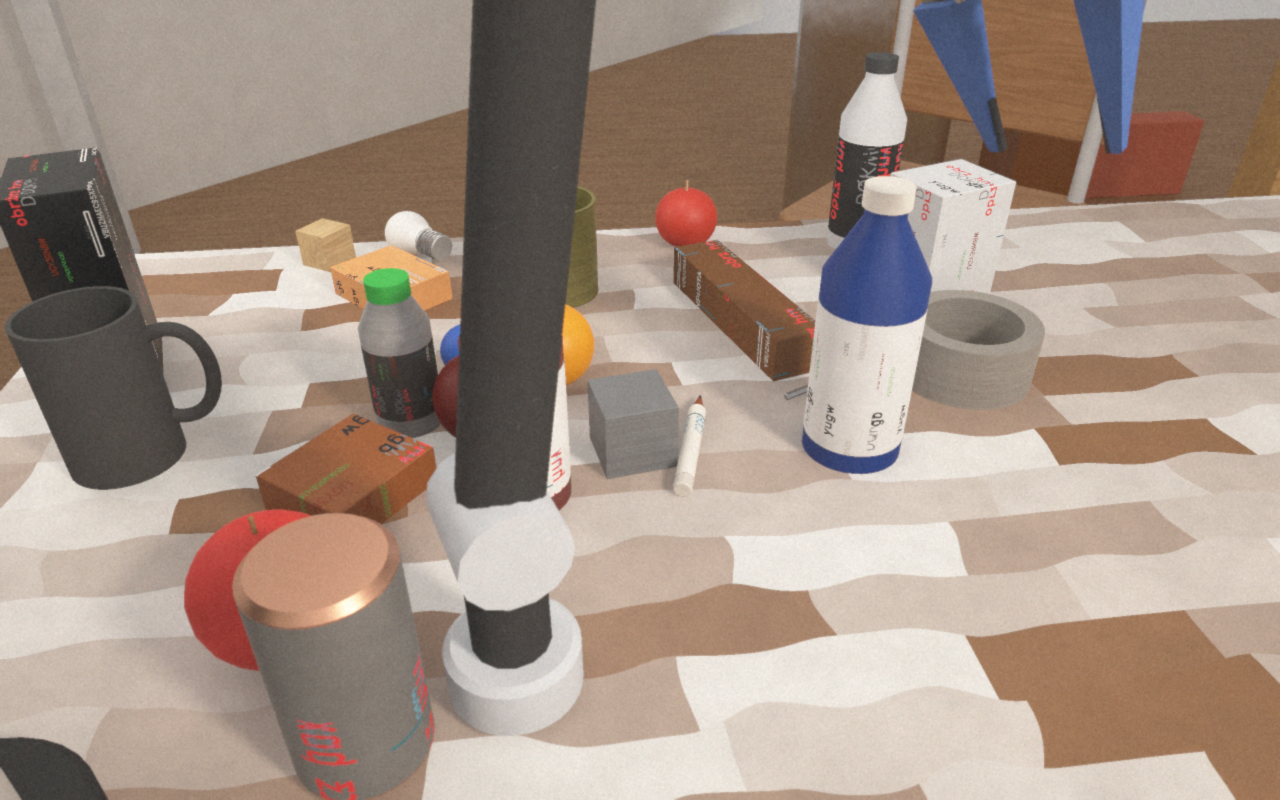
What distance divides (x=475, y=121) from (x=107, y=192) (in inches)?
19.77

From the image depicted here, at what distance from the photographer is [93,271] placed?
635mm

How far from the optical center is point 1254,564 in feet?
1.765

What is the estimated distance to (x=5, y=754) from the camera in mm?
393

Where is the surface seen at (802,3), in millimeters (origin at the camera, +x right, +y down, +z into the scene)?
(430, -1049, 2384)

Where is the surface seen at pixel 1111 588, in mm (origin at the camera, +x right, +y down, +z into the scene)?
(273, 109, 522)

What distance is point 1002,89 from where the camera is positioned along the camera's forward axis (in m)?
1.658

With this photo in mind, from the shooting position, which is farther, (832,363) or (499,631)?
(832,363)

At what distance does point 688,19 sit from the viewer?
480.4 centimetres

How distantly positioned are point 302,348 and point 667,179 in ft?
8.091

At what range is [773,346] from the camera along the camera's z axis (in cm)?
69.5

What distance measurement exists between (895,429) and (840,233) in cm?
36.2

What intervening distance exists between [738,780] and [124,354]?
1.472 ft

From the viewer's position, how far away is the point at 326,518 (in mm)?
391

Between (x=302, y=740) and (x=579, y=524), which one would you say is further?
(x=579, y=524)

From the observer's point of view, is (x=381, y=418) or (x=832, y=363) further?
(x=381, y=418)

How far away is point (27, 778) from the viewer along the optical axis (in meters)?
0.384
